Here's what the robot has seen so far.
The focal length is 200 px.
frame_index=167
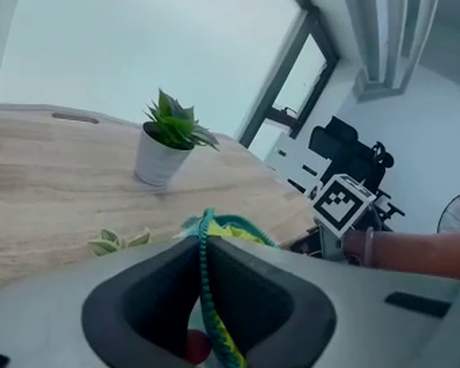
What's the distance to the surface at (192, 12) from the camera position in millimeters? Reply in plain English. Relative to the camera, the surface at (192, 12) sits at a depth of 726 millimetres.
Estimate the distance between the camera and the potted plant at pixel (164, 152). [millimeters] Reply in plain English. Along the camera's viewing axis, the potted plant at pixel (164, 152) is 332 millimetres out.
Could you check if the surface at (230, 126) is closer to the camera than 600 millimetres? Nope
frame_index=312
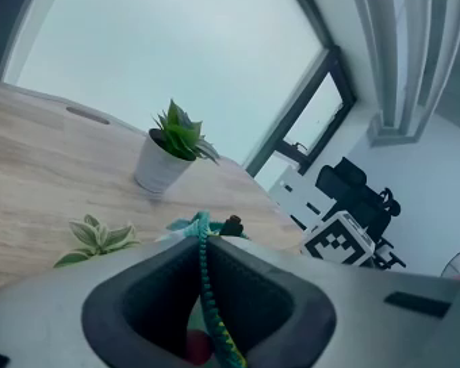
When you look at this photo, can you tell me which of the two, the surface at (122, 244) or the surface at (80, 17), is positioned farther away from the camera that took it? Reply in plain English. Looking at the surface at (122, 244) and the surface at (80, 17), the one further back is the surface at (80, 17).
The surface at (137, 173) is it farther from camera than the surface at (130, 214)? Yep
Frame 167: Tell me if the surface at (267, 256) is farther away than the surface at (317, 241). Nope
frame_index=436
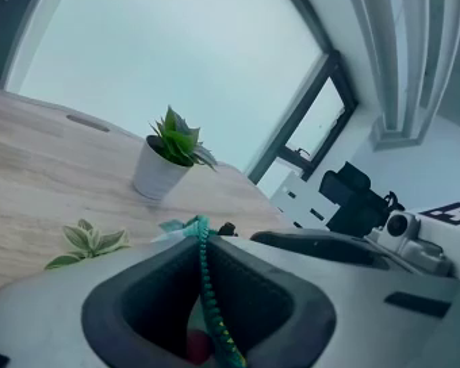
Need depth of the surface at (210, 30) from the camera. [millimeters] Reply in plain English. The surface at (210, 30) is at a depth of 793 millimetres.
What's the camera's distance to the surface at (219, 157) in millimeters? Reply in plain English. Measured from the camera, the surface at (219, 157) is 1405 millimetres away.
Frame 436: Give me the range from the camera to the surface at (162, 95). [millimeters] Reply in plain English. By my estimate, the surface at (162, 95) is 877 millimetres from the camera.
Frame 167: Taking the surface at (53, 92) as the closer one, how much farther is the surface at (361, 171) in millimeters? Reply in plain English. The front-to-back separation from the surface at (53, 92) back to the surface at (361, 171) is 1307 millimetres.
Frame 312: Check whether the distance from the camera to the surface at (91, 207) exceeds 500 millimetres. Nope
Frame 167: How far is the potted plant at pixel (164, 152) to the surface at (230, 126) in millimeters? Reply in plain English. As the crow flies, the potted plant at pixel (164, 152) to the surface at (230, 126) is 1244 millimetres.
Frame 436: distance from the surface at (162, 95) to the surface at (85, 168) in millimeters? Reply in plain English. The surface at (162, 95) and the surface at (85, 168) sit about 690 millimetres from each other.
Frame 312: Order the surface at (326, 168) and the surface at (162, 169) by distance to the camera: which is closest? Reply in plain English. Between the surface at (326, 168) and the surface at (162, 169), the one that comes first in depth is the surface at (162, 169).
